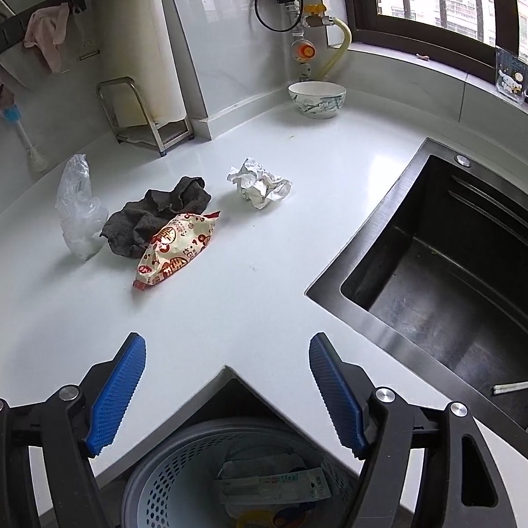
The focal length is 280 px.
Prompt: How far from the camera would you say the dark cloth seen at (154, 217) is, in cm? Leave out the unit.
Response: 32

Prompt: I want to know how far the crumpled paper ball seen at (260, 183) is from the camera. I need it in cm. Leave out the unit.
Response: 31

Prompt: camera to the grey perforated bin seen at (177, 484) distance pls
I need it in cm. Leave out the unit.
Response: 29

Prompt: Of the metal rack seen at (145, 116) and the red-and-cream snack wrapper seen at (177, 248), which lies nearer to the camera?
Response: red-and-cream snack wrapper

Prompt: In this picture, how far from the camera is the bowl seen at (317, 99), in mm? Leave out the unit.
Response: 409

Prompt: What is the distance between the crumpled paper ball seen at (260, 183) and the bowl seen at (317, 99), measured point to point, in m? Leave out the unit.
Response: 0.27

